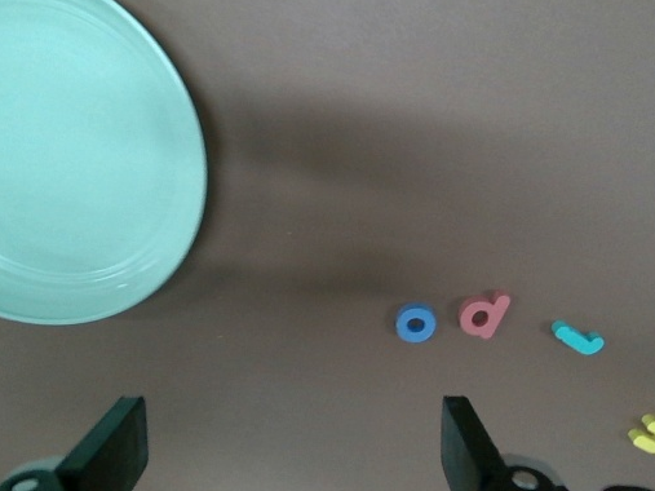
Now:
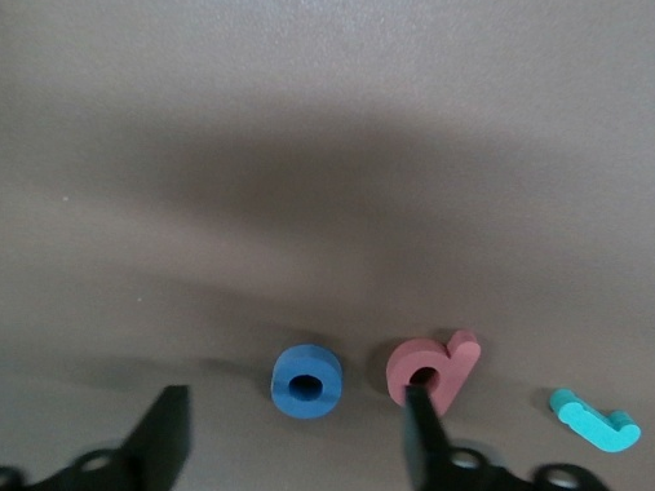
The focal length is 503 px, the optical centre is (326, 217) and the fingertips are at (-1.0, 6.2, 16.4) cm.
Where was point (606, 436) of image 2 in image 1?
[584, 345]
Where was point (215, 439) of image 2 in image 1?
[365, 354]
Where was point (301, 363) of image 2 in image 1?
[413, 312]
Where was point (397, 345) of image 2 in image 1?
[464, 299]
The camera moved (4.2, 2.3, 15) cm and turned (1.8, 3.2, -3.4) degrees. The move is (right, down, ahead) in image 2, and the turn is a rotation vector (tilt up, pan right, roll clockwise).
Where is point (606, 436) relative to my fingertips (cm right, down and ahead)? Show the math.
Same point in image 1: (584, 345)
Lens distortion: small
Corrected for the turn = (584, 345) rotated by (-1.8, -3.2, 3.4) degrees = (543, 372)
Shift in y = 372 − 436 = -64 px
Pixels from centre = 372 − 217 = 155 px
Depth = (focal length × move down − pixels from centre × move ahead) ÷ shift = (503 × 2.3 − 155 × 15) ÷ (-64) = (1156.9 − 2325) ÷ (-64) = -1168.1 ÷ (-64) = 18.3 cm
Right of the camera ≈ 10.3 cm
Down from the camera ≈ 8.1 cm
From the fingertips = (right, down, depth) − fingertips = (10.3, 8.1, 18.3) − (-1.0, 6.2, 16.4) = (11.3, 1.9, 1.9) cm
Between the fingers? no
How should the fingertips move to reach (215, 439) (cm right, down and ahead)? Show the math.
Same point in image 1: (365, 354)
Lens distortion: small
Corrected for the turn = (365, 354) rotated by (-1.8, -3.2, 3.4) degrees = (328, 372)
Shift in x = 328 − 215 = 113 px
Pixels from centre = 328 − 326 = 2 px
Depth = (focal length × move right − pixels from centre × move ahead) ÷ shift = (503 × 4.2 − 2 × 15) ÷ 113 = (2112.6 − 30) ÷ 113 = 2082.6 ÷ 113 = 18.4 cm
Right of the camera = (x − centre x) × depth ÷ focal length = (215 − 326) × 18.4 ÷ 503 = -4.1 cm
Down from the camera = (y − centre y) × depth ÷ focal length = (439 − 217) × 18.4 ÷ 503 = 8.1 cm
From the fingertips = (right, down, depth) − fingertips = (-4.1, 8.1, 18.4) − (-1.0, 6.2, 16.4) = (-3.1, 1.9, 2.0) cm
Between the fingers? no
